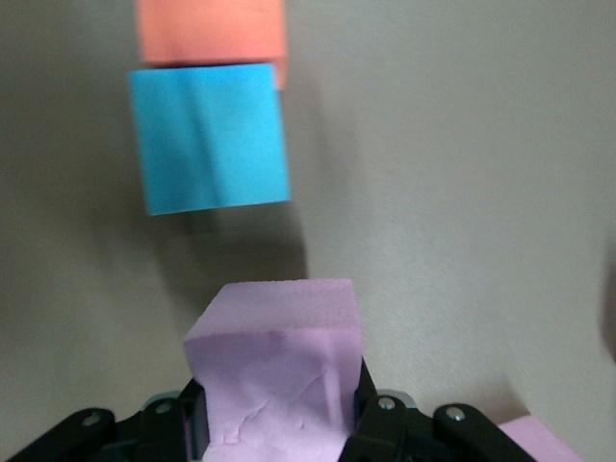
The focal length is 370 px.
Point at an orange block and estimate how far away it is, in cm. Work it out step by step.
Location: (183, 33)
Opposite edges: (140, 44), (286, 44)
Size in the image = 286 - 140 = 146 px
Physical size: about 5.9 cm
Depth = focal length * physical size / size in the image = 370 * 5.9 / 146 = 15.0 cm
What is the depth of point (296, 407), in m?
0.119
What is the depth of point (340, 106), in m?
0.215
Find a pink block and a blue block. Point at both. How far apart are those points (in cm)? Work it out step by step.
Pink block: pixel (274, 346), depth: about 11.5 cm
Blue block: pixel (208, 122), depth: about 15.3 cm
Difference across the image: about 8.6 cm
Depth difference = 15.3 - 11.5 = 3.8 cm
Straight-line distance = sqrt(difference across the image^2 + depth difference^2) = sqrt(8.6^2 + 3.8^2) = 9.4 cm
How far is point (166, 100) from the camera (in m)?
0.151
